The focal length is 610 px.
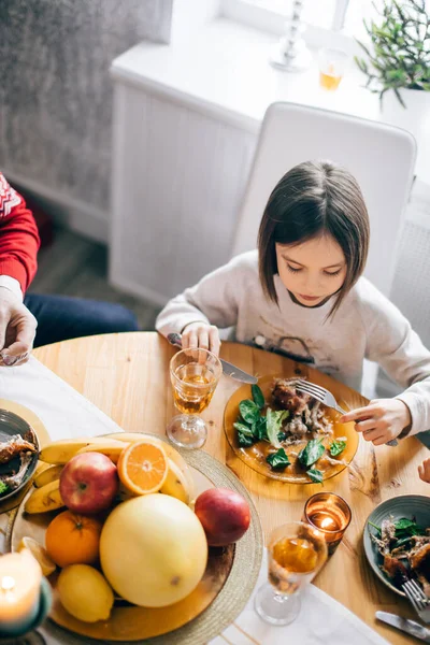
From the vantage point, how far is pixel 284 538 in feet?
3.00

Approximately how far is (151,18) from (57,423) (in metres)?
1.43

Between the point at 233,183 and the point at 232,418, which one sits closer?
the point at 232,418

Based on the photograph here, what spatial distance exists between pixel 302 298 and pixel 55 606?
30.5 inches

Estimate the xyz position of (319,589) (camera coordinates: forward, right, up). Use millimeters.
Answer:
(945, 163, -415)

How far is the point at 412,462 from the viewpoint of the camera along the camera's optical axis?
1173 millimetres

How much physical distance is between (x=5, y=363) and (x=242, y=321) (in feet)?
1.89

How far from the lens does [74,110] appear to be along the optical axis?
2338mm

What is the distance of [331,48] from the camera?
185 cm

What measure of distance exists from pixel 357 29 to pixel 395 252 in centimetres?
93

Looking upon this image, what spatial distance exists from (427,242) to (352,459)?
88 cm

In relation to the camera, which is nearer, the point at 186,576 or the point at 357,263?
the point at 186,576

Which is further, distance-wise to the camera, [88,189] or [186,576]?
[88,189]

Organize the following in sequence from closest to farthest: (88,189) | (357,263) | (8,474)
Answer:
(8,474) → (357,263) → (88,189)

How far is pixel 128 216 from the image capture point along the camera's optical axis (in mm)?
2240

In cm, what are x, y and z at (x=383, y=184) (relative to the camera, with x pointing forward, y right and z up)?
(148, 41, 34)

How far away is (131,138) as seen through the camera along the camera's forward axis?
202 cm

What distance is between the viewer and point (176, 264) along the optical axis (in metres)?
2.28

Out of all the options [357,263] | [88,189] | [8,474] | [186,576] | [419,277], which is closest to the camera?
[186,576]

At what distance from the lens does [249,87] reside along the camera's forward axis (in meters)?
1.87

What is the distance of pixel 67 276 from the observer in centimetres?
258

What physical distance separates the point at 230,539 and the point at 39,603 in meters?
0.32

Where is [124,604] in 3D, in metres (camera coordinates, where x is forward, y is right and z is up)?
(0.86, -0.13, -0.40)
